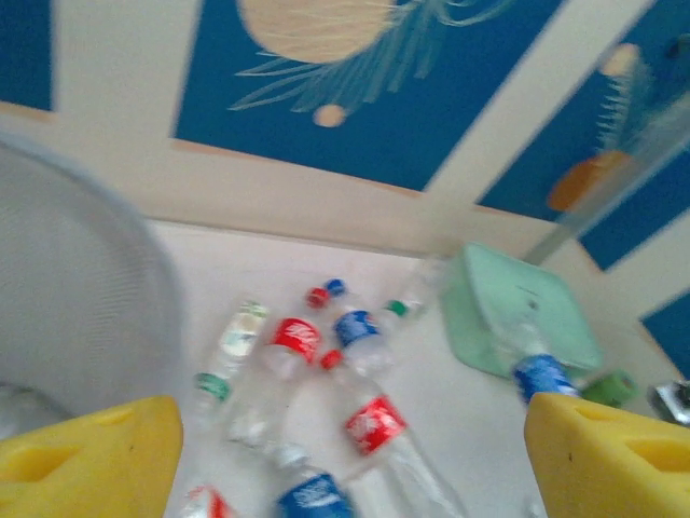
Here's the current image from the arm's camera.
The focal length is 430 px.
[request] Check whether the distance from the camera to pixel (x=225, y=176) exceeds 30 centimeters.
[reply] Yes.
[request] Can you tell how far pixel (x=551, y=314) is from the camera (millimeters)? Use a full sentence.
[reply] Pixel (x=551, y=314) has a depth from the camera of 746 millimeters.
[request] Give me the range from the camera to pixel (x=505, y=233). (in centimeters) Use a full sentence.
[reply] The distance from the camera to pixel (x=505, y=233) is 90.8 centimeters.
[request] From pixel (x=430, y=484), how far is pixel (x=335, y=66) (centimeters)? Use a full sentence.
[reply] As the crow flies, pixel (x=430, y=484) to pixel (x=335, y=66) is 49.8 centimeters.
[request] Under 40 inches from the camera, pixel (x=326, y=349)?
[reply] Yes.
